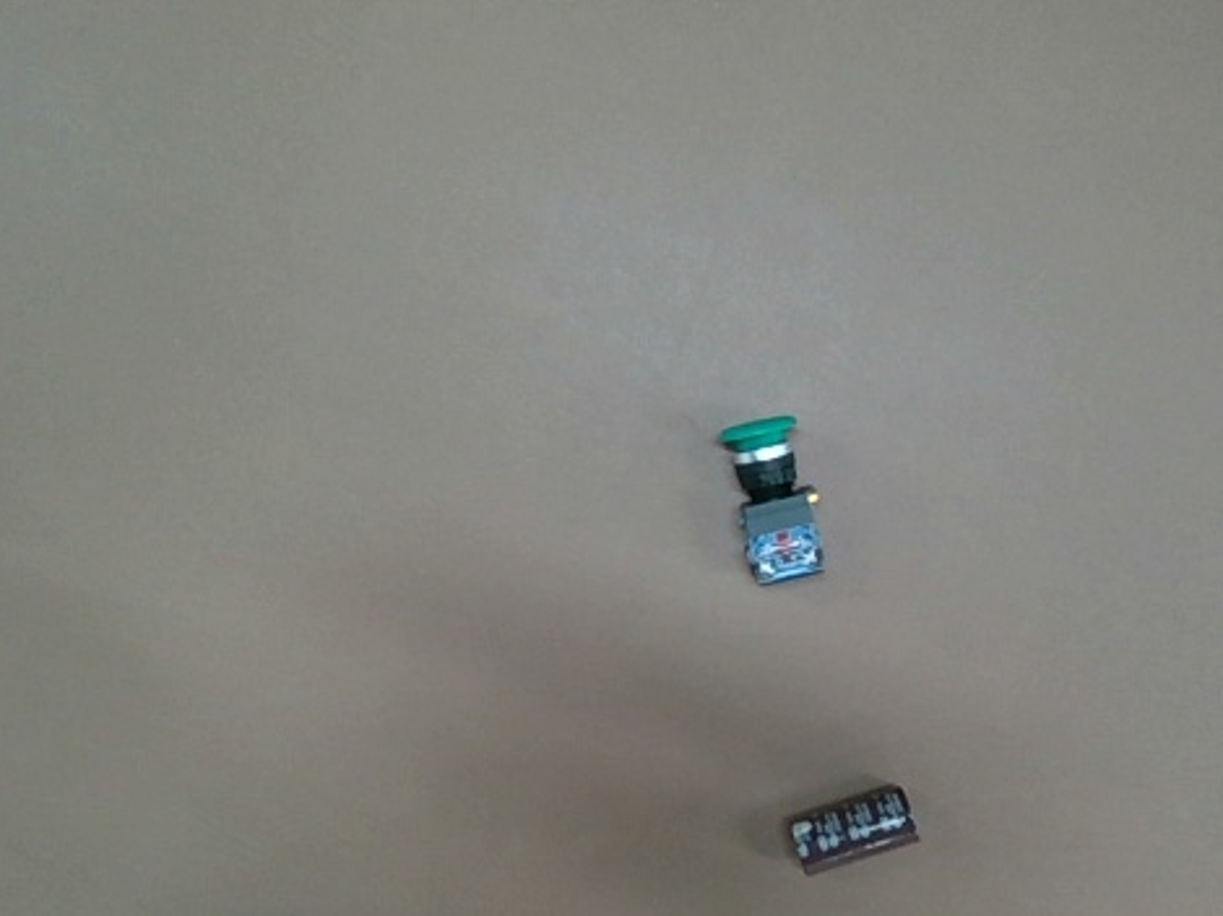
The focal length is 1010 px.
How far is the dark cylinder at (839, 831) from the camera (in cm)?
51.3
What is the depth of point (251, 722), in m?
0.536
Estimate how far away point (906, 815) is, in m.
0.510
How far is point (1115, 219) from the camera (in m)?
0.492
